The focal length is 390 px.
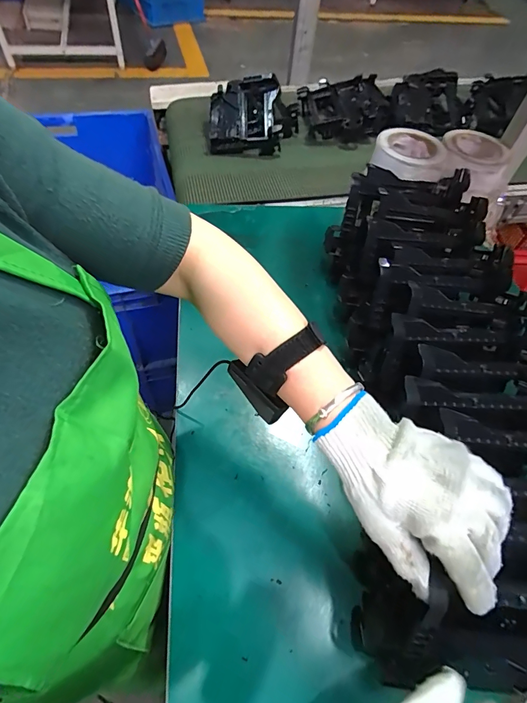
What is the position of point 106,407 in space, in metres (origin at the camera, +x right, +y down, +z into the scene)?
(-0.101, 0.036, 0.250)

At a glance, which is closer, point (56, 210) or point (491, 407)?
point (56, 210)

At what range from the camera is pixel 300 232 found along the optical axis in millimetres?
740

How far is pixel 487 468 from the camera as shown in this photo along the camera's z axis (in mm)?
312

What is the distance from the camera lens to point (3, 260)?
212mm

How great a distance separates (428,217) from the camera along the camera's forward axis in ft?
1.876

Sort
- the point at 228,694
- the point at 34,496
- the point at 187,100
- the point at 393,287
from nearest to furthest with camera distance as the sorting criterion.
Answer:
the point at 34,496 < the point at 228,694 < the point at 393,287 < the point at 187,100

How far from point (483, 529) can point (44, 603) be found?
282mm

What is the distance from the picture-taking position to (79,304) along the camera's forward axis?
0.834ft

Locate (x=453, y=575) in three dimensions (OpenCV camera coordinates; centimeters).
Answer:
(13.4, 15.8, 27.3)

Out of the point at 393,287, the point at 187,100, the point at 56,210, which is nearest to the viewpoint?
the point at 56,210

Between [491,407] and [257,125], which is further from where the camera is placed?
[257,125]

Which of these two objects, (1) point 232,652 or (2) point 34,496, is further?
(1) point 232,652

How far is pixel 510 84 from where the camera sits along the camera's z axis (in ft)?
3.399

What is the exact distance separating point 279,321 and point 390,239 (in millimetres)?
294

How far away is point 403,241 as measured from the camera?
1.762ft

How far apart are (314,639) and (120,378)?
0.330m

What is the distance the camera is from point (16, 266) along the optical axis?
0.218 metres

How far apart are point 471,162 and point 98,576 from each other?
29.37 inches

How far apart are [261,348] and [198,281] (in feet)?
0.255

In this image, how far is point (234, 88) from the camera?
0.895 metres

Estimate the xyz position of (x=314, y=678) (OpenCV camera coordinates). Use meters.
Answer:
(0.048, 0.309, 0.366)

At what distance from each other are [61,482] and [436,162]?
669mm
